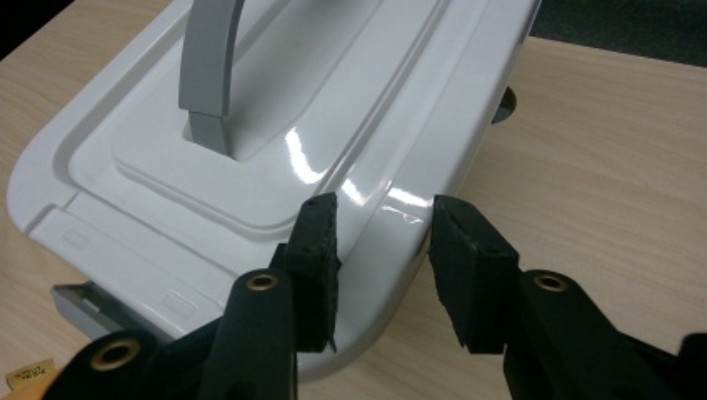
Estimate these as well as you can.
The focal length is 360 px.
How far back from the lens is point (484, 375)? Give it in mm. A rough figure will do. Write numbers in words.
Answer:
Two hundred two millimetres.
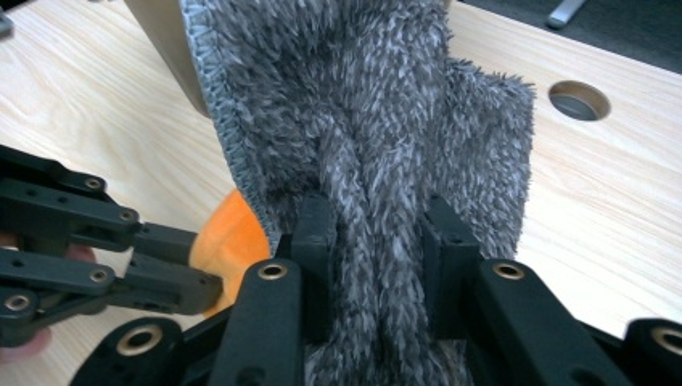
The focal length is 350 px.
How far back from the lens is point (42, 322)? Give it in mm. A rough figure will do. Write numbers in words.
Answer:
One hundred eleven millimetres.
